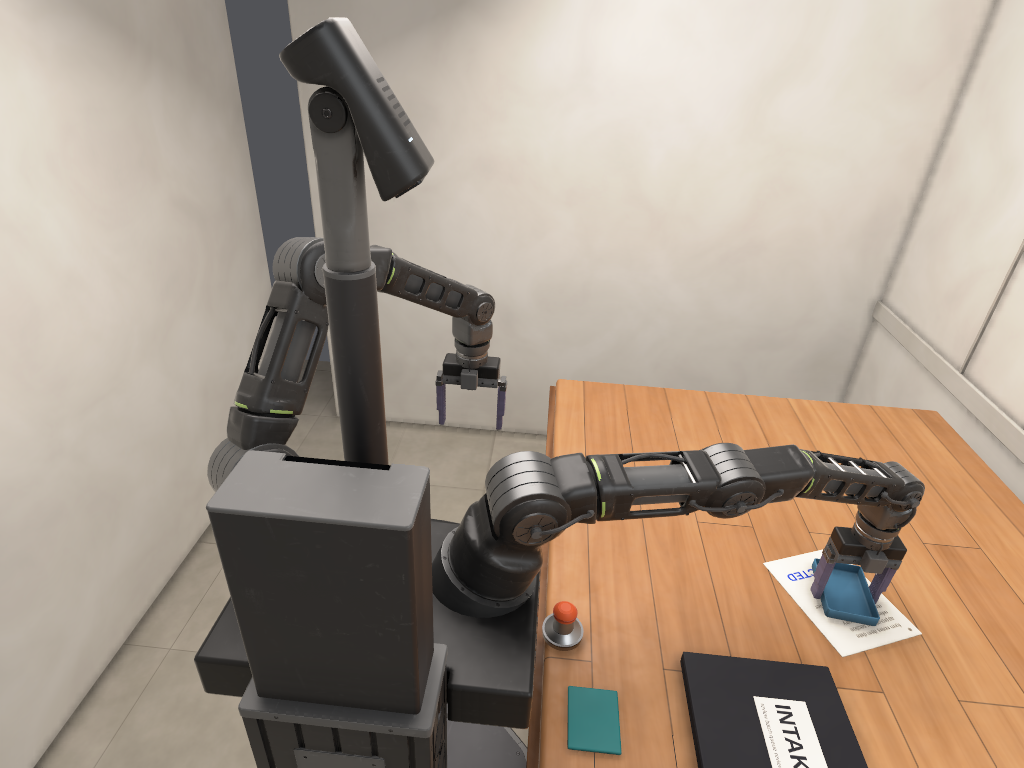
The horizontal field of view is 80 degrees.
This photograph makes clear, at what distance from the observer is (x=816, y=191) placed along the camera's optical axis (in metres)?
2.206

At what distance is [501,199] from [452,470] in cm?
112.6

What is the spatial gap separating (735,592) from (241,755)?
132.0 centimetres

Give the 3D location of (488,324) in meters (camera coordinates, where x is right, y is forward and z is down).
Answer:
(-0.045, 1.169, -0.114)

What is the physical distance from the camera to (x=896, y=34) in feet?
6.387

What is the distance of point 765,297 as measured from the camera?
2.424 metres

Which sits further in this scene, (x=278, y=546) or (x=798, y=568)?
(x=798, y=568)

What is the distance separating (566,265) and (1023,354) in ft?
4.768

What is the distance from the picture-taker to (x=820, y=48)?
1.983 metres

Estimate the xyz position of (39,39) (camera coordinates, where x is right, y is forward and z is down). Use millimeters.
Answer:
(-1051, 1361, -766)

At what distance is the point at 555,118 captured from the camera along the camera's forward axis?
215.7 cm

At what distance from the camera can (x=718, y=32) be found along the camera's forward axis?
6.512 feet

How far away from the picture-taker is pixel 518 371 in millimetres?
2690

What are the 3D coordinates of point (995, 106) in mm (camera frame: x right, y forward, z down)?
(1460, 1848, -838)

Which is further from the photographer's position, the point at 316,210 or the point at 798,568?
the point at 316,210

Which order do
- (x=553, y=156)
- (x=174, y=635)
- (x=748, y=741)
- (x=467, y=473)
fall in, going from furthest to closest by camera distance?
(x=467, y=473) > (x=553, y=156) > (x=174, y=635) > (x=748, y=741)

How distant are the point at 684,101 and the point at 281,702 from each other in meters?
2.108

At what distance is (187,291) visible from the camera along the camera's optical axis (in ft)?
6.554

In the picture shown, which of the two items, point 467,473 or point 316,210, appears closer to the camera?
point 316,210

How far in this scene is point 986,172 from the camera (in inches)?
73.32

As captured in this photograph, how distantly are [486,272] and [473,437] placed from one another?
0.782 m

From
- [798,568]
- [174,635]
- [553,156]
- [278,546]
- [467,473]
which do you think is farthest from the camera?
[467,473]

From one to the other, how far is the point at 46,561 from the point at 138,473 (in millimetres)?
365
